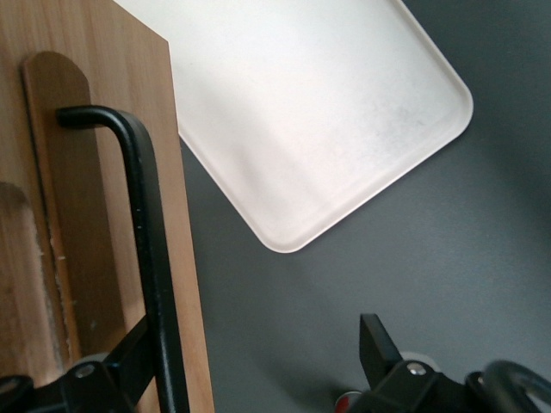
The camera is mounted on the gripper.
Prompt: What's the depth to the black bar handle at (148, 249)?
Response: Around 11.9 cm

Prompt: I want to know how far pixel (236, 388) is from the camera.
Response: Around 43.9 cm

